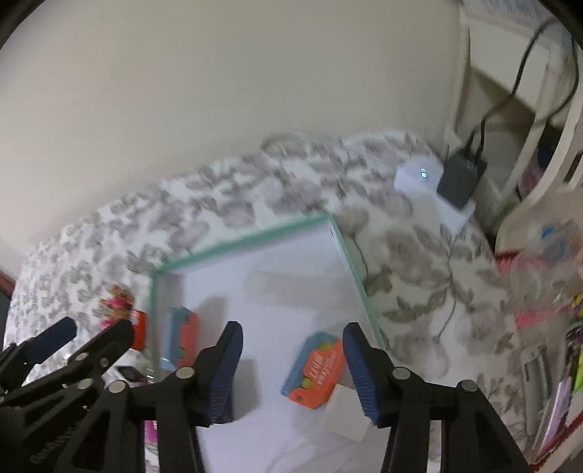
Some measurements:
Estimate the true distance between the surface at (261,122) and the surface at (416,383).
About 43.4 centimetres.
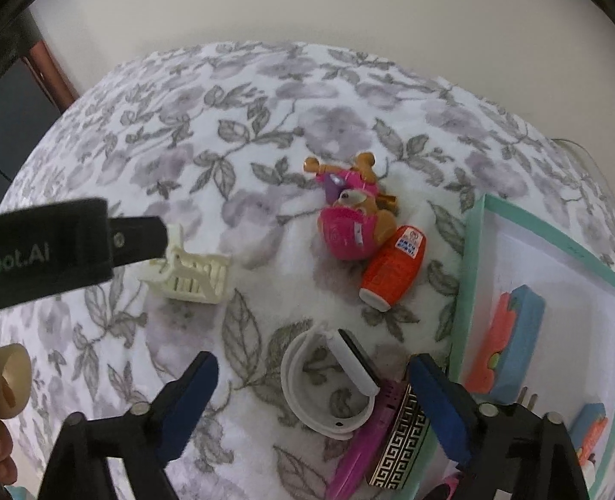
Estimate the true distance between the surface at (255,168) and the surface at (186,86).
About 22.5 centimetres.
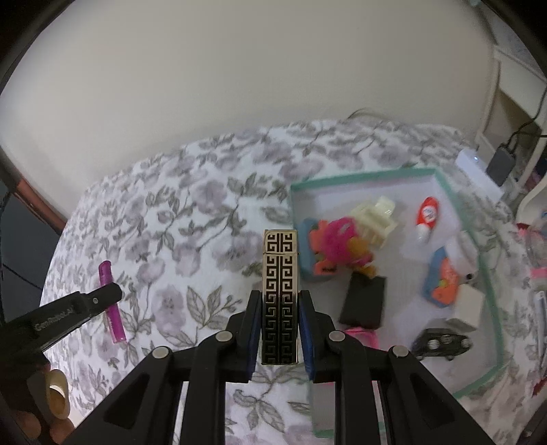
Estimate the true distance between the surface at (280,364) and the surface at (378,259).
About 17.3 centimetres.
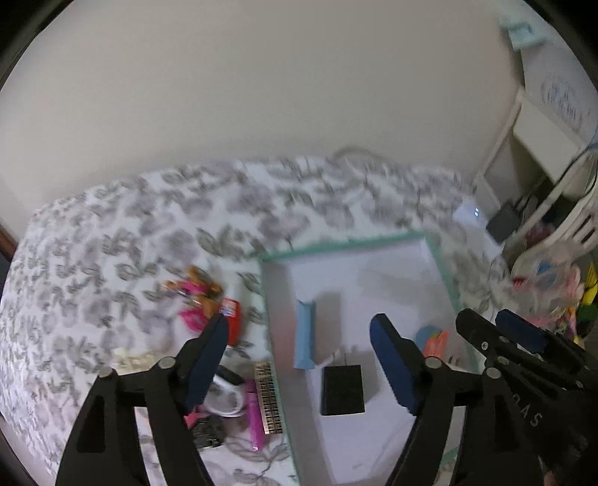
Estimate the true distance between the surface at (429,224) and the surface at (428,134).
About 21.9 centimetres.
